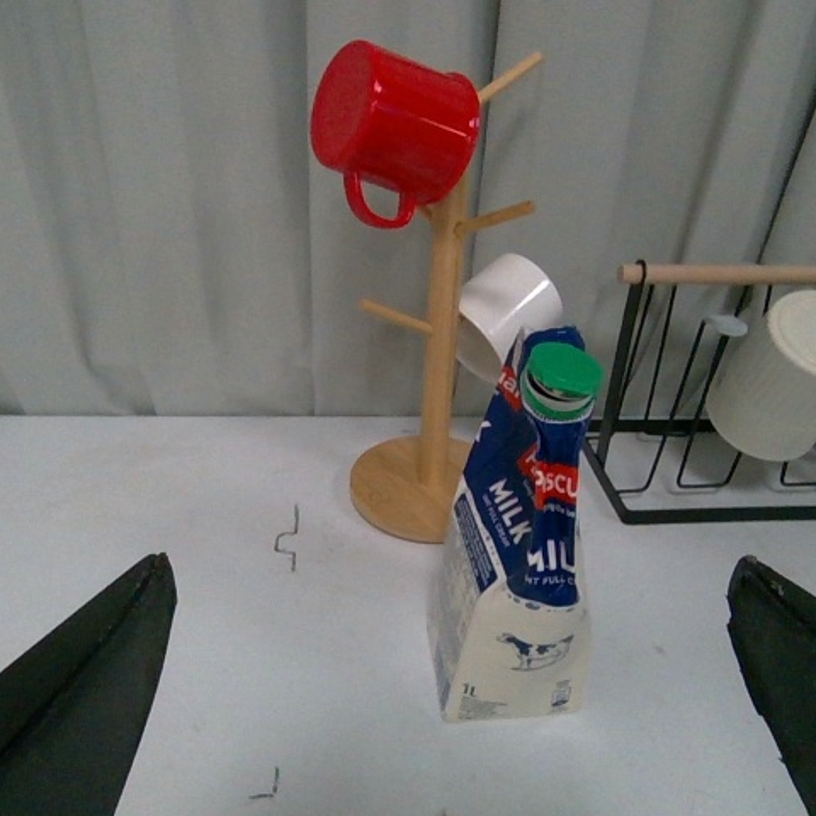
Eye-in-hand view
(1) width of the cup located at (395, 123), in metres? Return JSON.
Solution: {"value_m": 0.09}
